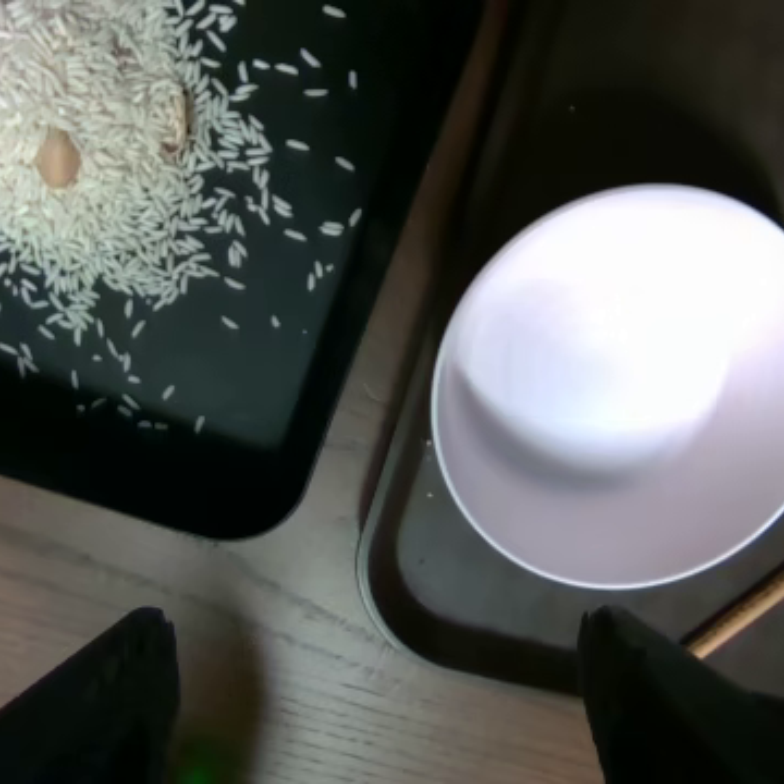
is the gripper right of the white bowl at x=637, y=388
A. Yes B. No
B
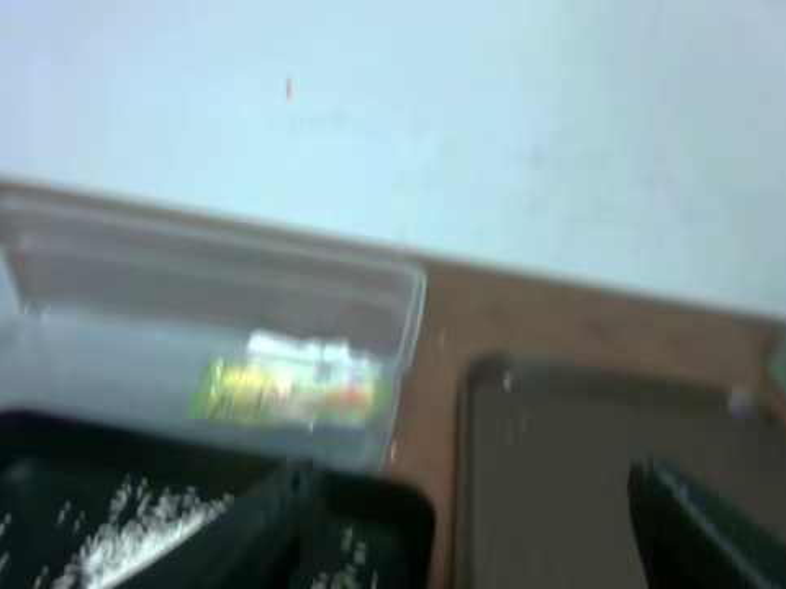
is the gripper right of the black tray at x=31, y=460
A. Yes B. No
A
